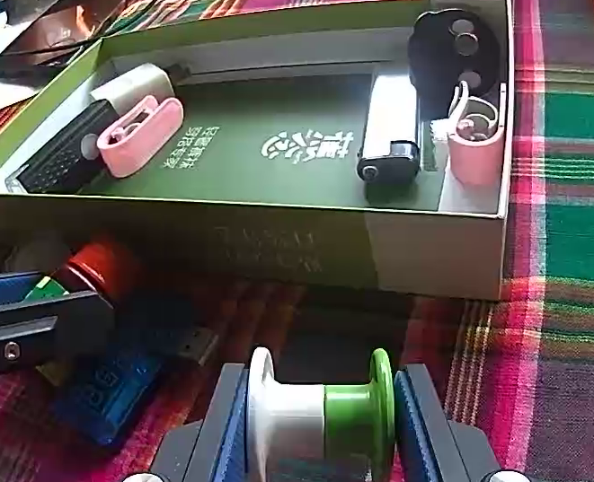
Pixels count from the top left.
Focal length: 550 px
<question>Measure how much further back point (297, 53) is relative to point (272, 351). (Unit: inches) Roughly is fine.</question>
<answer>4</answer>
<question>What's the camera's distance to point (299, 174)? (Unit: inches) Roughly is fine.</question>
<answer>9</answer>
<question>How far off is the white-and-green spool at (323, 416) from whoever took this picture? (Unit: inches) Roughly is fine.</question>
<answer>4</answer>
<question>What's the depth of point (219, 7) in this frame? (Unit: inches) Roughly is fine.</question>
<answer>15</answer>
